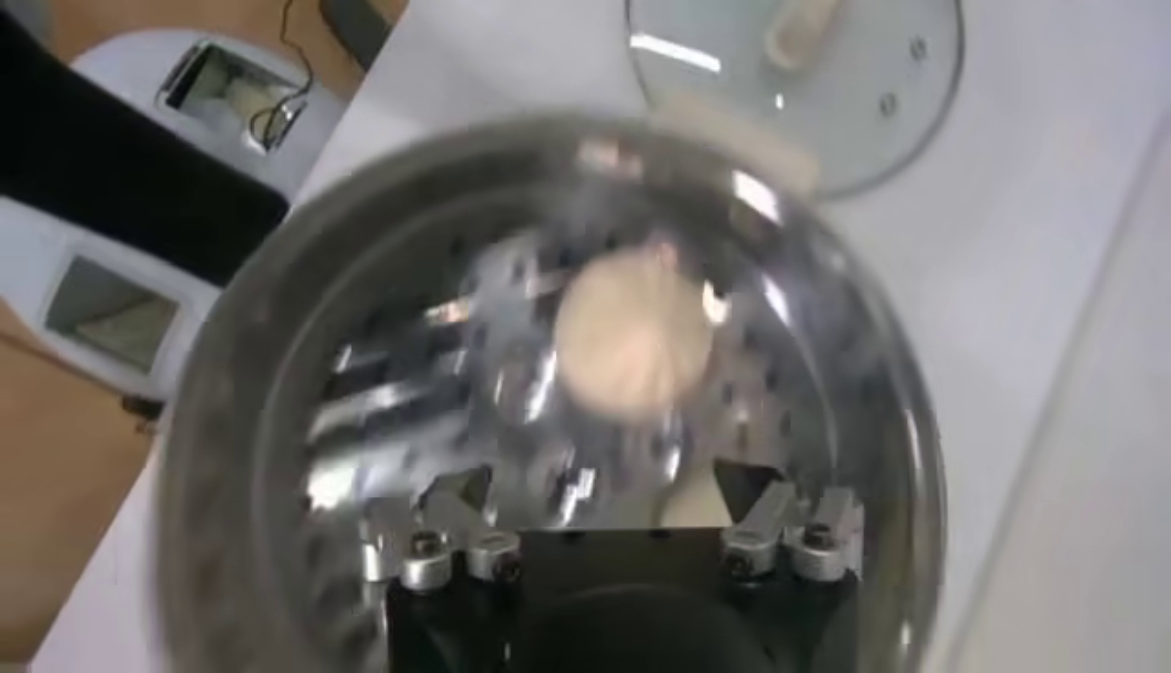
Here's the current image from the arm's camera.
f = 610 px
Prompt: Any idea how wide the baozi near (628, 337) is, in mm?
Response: 72 mm

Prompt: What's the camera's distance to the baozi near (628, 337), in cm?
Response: 26.6 cm

